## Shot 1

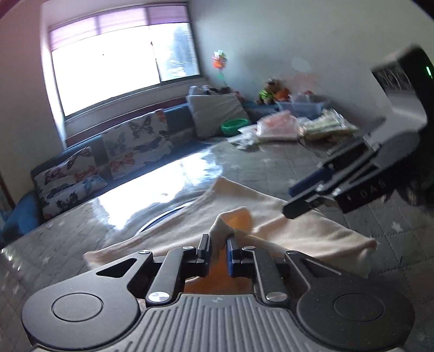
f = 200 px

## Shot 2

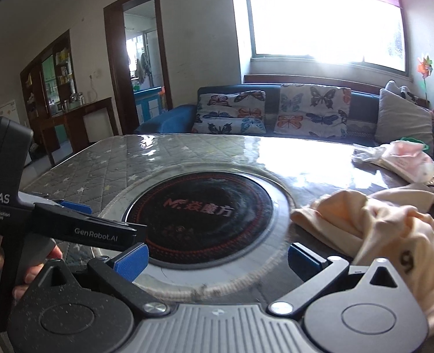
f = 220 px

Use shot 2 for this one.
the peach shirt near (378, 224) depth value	16 cm
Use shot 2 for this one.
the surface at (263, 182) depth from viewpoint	37 cm
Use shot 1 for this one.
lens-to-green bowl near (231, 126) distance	176 cm
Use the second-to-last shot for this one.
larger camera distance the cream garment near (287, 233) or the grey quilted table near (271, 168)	the grey quilted table
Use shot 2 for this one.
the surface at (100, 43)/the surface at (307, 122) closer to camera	the surface at (307, 122)
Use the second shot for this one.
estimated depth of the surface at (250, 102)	174 cm
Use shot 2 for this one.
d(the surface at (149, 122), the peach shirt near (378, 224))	157 cm
